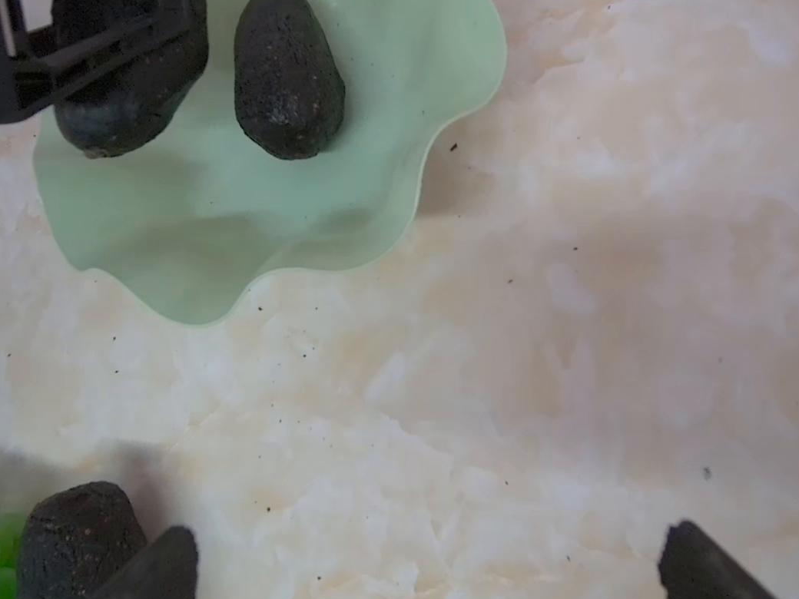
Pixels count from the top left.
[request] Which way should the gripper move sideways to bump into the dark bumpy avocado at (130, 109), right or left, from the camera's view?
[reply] left
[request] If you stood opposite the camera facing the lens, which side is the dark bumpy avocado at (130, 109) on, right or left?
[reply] right
